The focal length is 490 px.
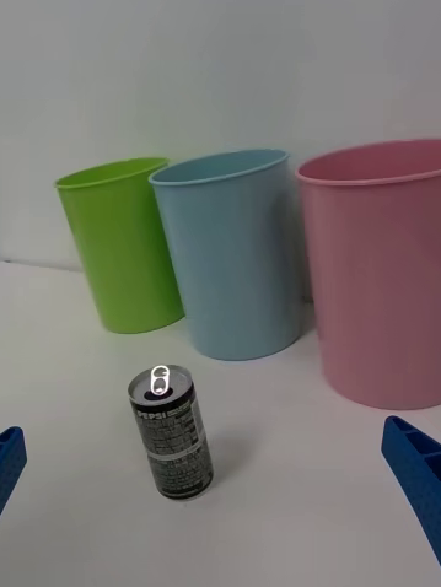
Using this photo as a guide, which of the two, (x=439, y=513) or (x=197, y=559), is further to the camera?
(x=197, y=559)

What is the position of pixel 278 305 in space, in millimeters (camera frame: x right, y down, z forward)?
(67, 14, 567)

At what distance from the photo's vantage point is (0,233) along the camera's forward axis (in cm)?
109.5

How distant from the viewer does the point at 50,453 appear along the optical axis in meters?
0.483

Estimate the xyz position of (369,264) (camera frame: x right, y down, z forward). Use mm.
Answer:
(124, -24, 408)

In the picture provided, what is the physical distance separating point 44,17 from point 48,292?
464mm

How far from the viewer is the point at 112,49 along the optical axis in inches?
27.35

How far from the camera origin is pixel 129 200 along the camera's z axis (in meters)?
0.619

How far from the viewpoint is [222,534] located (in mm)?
365

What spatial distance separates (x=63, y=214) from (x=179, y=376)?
64.7cm

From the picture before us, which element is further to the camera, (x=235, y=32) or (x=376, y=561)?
(x=235, y=32)

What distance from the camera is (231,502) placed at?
39.1cm

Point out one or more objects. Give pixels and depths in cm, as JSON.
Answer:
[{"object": "can", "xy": [172, 432], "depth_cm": 37.2}, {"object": "pink bin", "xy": [397, 270], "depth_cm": 40.2}, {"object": "light blue bin", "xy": [235, 253], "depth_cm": 52.8}]

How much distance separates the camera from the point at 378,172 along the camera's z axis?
510 millimetres

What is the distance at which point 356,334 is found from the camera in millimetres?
445

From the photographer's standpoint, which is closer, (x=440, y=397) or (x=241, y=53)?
(x=440, y=397)

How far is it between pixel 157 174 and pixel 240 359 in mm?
245

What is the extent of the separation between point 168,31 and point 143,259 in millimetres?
302
